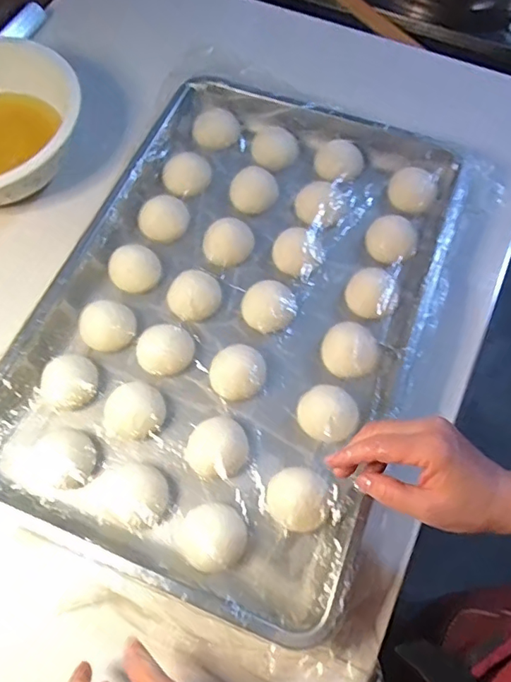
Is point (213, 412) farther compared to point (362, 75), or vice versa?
point (362, 75)

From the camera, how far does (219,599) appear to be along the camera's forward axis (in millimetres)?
430

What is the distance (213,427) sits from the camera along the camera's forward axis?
19.55 inches

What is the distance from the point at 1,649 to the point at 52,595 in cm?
6.6

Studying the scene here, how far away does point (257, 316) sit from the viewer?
55.6cm

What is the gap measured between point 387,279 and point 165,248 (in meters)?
0.27

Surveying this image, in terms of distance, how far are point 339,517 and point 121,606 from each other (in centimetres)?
22.0

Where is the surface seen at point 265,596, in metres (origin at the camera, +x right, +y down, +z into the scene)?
(0.008, 0.227, 0.446)

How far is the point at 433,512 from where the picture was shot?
0.37m

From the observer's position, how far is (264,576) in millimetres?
464

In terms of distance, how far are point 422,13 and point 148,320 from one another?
2.514ft

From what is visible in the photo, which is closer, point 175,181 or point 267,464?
point 267,464

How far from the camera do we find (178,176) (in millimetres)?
641

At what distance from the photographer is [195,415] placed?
0.55 m

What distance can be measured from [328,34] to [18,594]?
82.9 centimetres

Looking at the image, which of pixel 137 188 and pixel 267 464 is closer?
pixel 267 464

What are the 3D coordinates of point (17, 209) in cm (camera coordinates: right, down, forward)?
(-31.5, -17.5, 66.4)

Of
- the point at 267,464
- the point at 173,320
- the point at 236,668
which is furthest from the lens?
the point at 173,320

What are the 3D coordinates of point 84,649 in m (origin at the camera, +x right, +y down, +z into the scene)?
(-0.157, 0.283, 0.460)

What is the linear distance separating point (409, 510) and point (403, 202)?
408 millimetres

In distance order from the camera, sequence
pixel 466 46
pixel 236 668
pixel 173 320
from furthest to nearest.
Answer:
pixel 466 46 > pixel 173 320 > pixel 236 668

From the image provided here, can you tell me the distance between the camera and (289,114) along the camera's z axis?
657 mm

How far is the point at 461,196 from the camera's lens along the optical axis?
595mm
